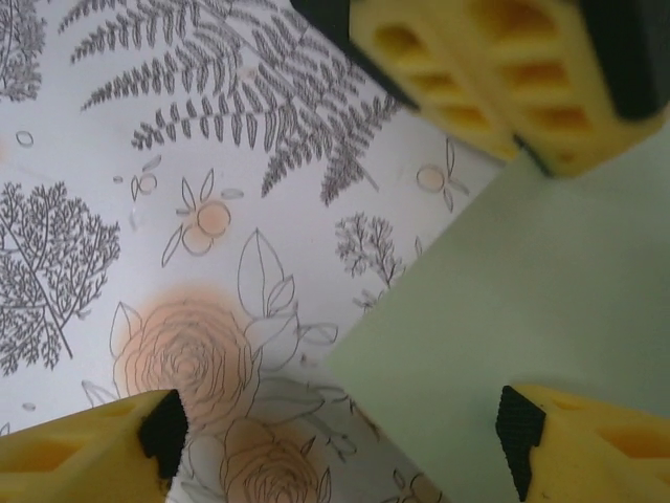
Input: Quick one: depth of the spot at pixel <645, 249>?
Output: roughly 11.4 centimeters
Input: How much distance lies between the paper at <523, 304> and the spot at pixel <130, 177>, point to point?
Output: roughly 12.4 centimeters
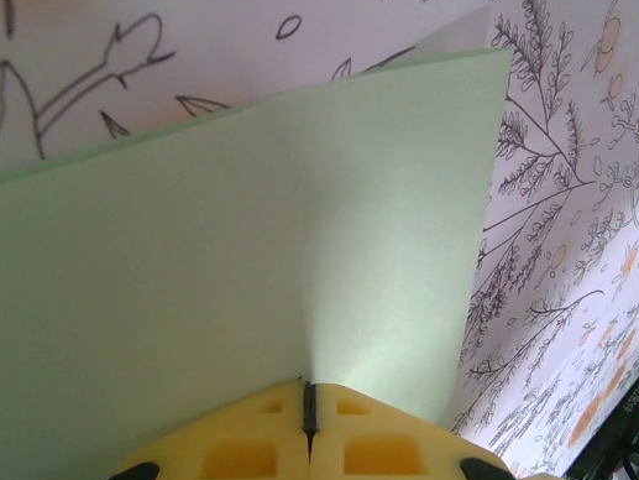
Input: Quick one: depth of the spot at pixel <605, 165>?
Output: roughly 15.8 centimeters
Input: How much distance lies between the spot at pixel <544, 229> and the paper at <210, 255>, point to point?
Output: roughly 11.4 centimeters
